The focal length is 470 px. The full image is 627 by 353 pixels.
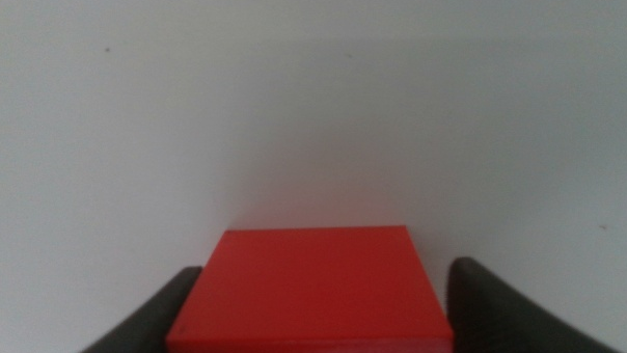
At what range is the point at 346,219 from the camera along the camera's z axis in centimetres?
13.3

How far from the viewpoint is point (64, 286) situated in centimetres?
13.8

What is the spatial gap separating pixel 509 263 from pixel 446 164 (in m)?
0.035

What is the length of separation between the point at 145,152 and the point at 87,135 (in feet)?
0.052

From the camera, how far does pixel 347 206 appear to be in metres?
0.131

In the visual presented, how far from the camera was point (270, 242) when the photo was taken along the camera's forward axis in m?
0.127

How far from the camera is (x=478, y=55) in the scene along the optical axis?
0.123m

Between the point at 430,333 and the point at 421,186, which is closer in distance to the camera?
the point at 430,333

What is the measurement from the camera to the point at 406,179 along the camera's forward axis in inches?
5.13

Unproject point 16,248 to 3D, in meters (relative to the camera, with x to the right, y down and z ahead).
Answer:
(-0.085, 0.021, 0.136)

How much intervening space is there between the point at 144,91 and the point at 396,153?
0.225 ft

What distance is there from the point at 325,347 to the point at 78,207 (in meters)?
0.084

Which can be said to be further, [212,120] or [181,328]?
[212,120]

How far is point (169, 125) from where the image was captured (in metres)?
0.126

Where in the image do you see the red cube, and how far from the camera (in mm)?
(311, 289), 102 mm

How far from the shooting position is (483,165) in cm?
13.1

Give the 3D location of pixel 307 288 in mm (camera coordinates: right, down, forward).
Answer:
(-1, 24, 102)
